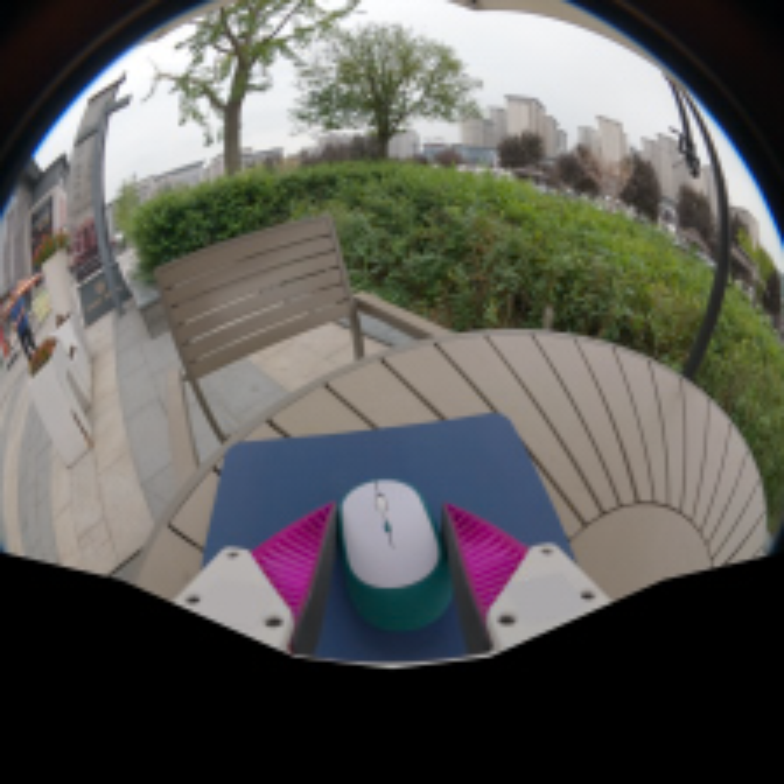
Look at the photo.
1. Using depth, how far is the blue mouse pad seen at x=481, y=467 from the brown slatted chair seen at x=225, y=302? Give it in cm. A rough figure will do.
62 cm
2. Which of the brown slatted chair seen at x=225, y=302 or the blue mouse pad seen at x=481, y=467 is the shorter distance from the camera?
the blue mouse pad
